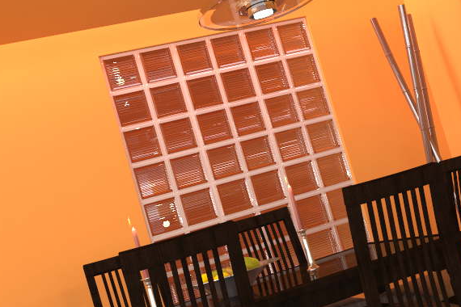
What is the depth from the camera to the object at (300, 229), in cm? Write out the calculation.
Edge pixels: (285, 177), (311, 272)
Physical span across the view ~ 32.5 cm
Span in pixels = sqrt((311 - 285)**2 + (272 - 177)**2) = 98 px
Focal length ~ 720 px
Depth = focal length * physical span / span in pixels = 720 * 32.5 / 98 = 238.8 cm
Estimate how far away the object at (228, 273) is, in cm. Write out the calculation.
Edge pixels: (205, 288), (277, 258)
Physical span across the view ~ 24.8 cm
Span in pixels = sqrt((277 - 205)**2 + (288 - 258)**2) = 78 px
Depth = focal length * physical span / span in pixels = 720 * 24.8 / 78 = 228.9 cm
